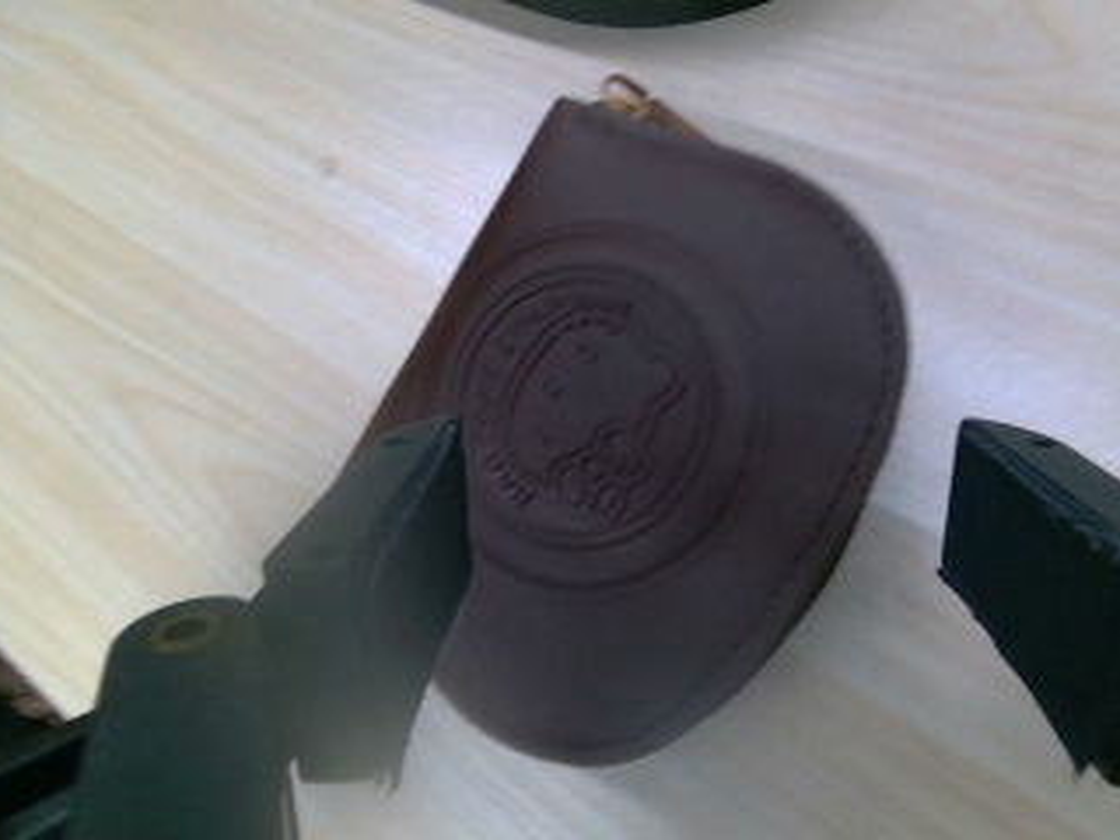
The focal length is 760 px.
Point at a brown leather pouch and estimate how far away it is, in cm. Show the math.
Position in the image: (659, 355)
Opposite edges: (473, 718), (787, 172)
Size in the image = sqrt((787 - 473)**2 + (718 - 172)**2) = 630 px
True size ~ 10.6 cm
Depth = focal length * true size / size in the image = 760 * 10.6 / 630 = 12.8 cm
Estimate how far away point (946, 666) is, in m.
0.14
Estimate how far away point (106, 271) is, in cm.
20.9
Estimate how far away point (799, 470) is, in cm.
11.8
